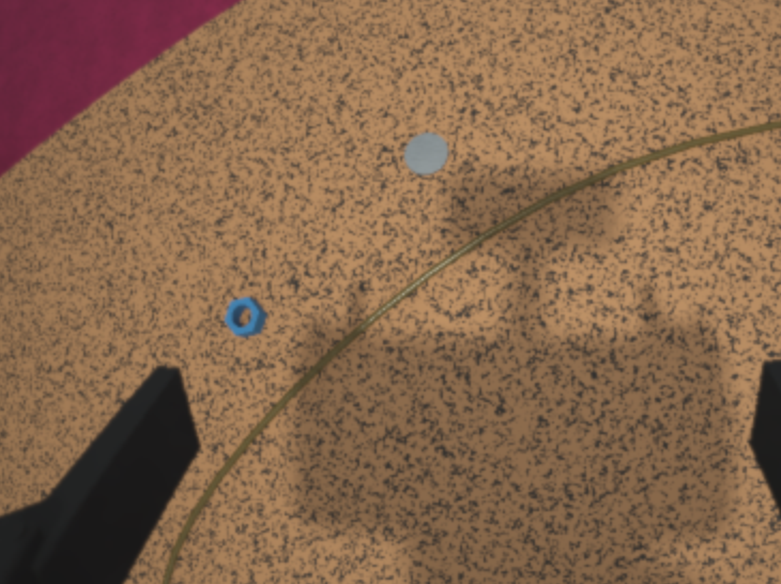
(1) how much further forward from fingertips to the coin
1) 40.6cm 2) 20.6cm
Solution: 2
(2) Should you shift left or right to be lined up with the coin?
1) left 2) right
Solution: 1
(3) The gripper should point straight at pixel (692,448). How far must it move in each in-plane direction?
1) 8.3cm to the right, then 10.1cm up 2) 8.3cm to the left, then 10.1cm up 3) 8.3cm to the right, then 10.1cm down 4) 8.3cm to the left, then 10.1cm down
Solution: 3
